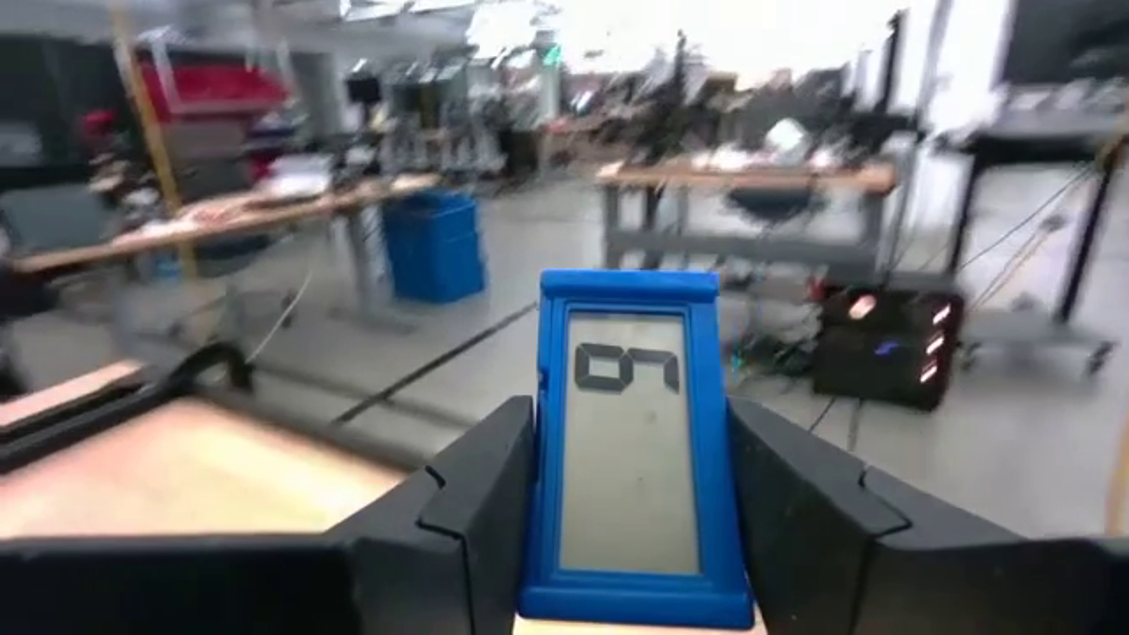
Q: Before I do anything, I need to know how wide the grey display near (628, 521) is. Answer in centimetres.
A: 2.1cm.
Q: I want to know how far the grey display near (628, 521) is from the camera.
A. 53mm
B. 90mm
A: B.
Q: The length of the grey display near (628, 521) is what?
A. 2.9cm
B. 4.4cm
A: B.
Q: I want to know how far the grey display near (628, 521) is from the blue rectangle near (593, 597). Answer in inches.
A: 0.5in.
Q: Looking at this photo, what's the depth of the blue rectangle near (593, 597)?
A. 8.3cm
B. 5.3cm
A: A.
